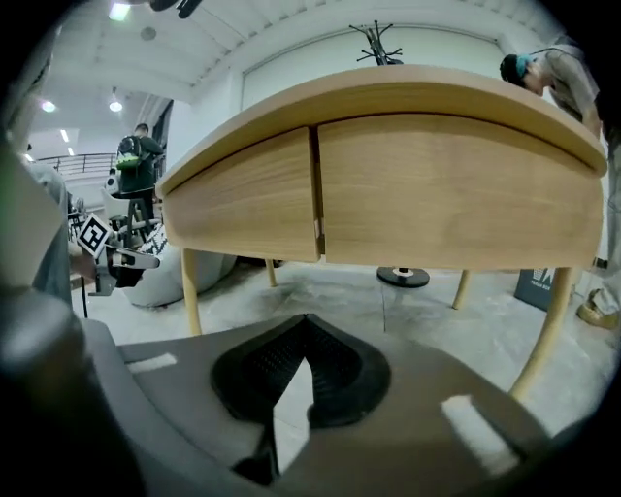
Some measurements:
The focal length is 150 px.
Relative to the camera, the point at (304,296) sits at a depth of 61.2 cm.
Of the point at (186,257) and the point at (363,270), the one nearer the lens is the point at (186,257).
The camera sees the point at (399,314) at a depth of 43.2 cm.
The range from the camera to the point at (368,323) is 41.7 cm.
Looking at the point at (349,285) and the point at (259,320), the camera sits closer to the point at (259,320).
The 3D distance between the point at (399,314) and the point at (363,270) comes to 40.4 cm.
